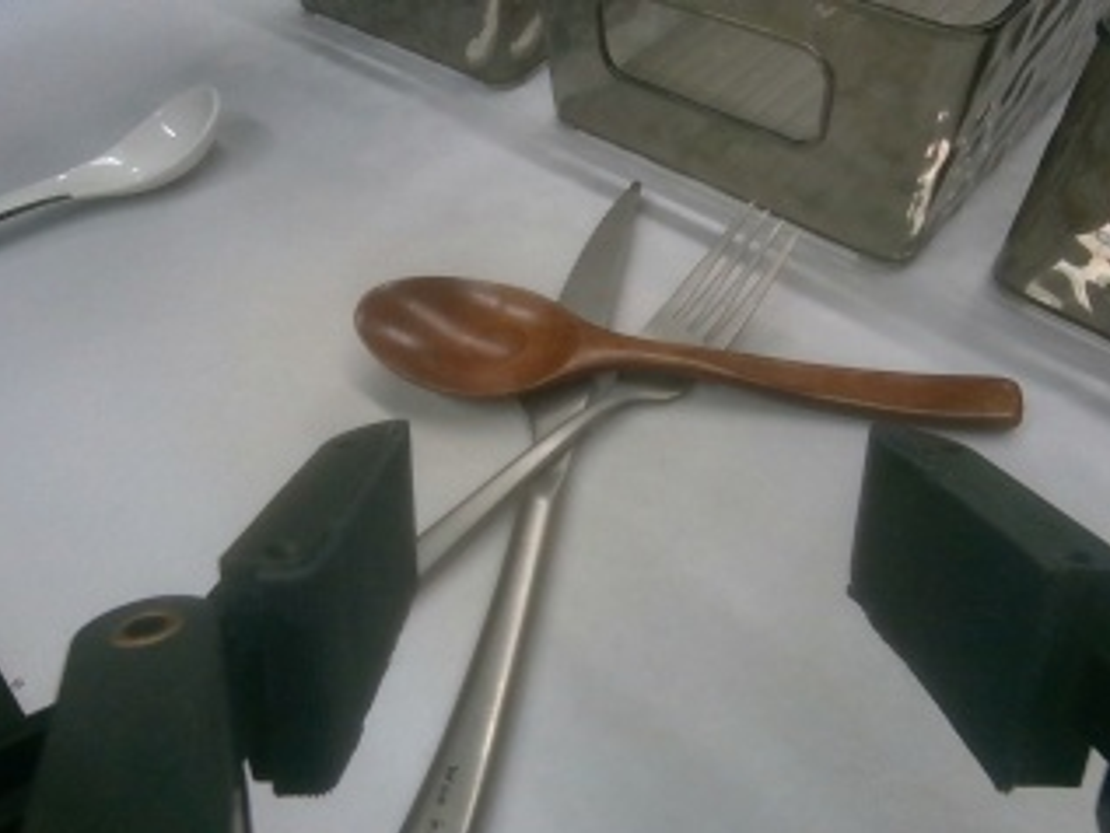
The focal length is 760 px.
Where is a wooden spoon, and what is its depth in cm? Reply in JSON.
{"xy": [470, 337], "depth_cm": 21.5}
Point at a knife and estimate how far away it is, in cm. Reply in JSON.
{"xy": [449, 792], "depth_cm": 16.2}
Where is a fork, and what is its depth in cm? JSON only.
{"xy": [712, 302], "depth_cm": 23.7}
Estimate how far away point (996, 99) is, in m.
0.21
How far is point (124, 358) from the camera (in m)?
0.25
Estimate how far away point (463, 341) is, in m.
0.21
